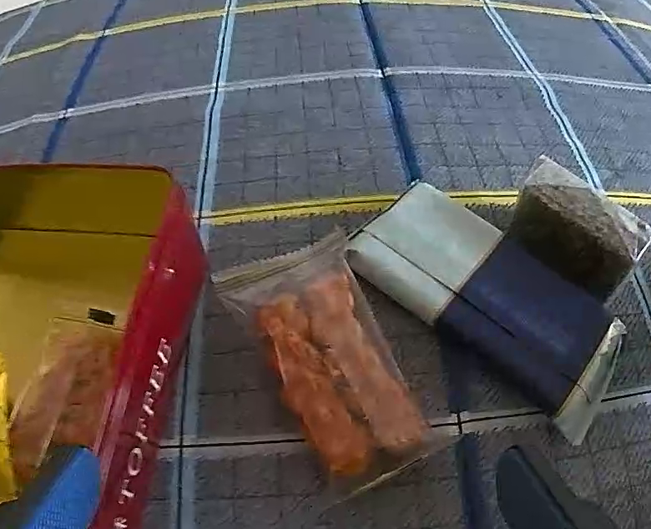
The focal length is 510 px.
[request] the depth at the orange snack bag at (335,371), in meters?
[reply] 0.173
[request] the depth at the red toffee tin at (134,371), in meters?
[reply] 0.151
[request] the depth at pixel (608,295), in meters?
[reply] 0.197
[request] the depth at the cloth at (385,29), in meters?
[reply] 0.339
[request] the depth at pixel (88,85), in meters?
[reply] 0.316
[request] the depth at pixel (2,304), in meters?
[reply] 0.213
